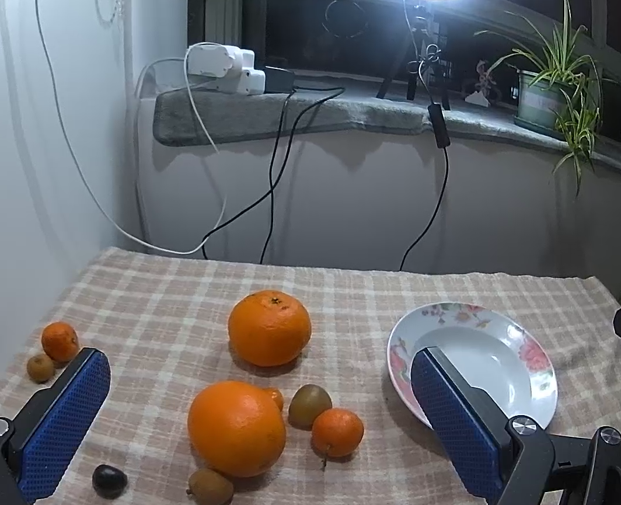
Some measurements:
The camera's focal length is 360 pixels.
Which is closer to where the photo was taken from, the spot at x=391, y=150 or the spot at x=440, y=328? the spot at x=440, y=328
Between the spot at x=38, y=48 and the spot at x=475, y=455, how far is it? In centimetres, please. roughly 45.3 cm
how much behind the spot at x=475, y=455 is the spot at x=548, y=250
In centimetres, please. roughly 57.9 cm
